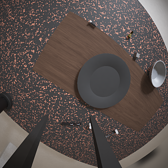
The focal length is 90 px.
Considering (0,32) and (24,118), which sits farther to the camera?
(24,118)

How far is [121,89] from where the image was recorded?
341 mm

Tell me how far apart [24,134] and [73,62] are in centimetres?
191.7

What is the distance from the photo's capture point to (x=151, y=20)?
0.882 ft

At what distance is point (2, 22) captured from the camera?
20.7 centimetres

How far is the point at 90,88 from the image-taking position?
0.333 metres

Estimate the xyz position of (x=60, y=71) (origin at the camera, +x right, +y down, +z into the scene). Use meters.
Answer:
(-0.082, -0.046, 0.307)

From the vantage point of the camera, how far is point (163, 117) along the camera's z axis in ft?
1.540

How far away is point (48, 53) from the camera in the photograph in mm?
284

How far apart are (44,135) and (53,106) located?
207 mm

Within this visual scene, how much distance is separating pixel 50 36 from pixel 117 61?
250 millimetres

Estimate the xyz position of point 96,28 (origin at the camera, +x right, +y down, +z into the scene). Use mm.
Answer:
(50, -194, 273)

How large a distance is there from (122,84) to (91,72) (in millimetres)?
136

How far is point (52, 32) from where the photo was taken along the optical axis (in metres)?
0.263

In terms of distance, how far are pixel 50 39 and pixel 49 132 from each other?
16.98 inches

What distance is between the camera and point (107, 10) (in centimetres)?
25.3

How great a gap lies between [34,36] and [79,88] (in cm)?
25.3

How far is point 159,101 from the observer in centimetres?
40.9

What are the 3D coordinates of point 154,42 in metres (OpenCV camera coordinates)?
(0.340, -0.192, 0.303)
